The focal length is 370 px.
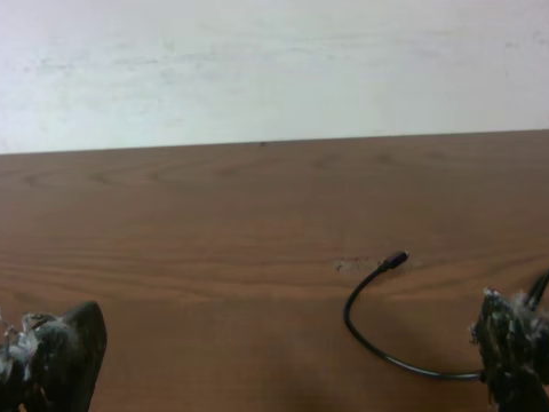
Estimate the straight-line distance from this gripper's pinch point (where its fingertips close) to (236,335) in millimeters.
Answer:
213

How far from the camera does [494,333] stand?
0.086 meters

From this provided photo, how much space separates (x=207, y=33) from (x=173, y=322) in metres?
0.405

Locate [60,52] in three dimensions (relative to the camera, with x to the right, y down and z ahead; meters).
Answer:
(-0.323, -0.233, 0.562)

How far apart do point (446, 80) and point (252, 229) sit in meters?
0.362

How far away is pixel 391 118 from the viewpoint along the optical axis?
1.852 ft

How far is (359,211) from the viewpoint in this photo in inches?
16.57

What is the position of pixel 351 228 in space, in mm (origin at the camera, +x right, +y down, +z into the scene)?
(83, 24, 398)

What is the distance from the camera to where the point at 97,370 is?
94 millimetres

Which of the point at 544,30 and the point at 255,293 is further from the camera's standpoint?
the point at 544,30

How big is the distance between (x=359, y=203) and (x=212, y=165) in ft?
0.764

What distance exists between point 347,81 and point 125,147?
0.381m

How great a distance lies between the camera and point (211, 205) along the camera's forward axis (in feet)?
1.512

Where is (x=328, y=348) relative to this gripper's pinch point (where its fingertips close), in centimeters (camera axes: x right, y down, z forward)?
(3.9, 7.2, 18.3)

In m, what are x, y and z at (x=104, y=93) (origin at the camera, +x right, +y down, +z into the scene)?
(-0.267, -0.178, 0.588)

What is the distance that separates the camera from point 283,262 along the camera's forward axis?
0.362 meters

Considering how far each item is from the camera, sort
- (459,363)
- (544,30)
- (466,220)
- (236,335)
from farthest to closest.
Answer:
(544,30) > (466,220) > (236,335) > (459,363)

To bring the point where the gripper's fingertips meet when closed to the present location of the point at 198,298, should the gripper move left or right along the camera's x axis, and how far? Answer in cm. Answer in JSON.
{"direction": "left", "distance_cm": 6.9}

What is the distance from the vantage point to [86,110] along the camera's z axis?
0.607 m

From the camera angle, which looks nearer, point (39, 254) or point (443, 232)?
point (443, 232)

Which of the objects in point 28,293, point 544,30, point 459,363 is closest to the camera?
point 459,363

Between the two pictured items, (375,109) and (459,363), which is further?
(375,109)

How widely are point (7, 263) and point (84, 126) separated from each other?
11.79 inches

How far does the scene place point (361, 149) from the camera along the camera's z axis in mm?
554

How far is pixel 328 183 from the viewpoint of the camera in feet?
1.570

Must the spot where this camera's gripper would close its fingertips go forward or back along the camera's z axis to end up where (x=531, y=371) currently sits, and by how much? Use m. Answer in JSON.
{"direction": "back", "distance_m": 0.021}

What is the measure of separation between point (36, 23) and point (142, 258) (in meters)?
0.415
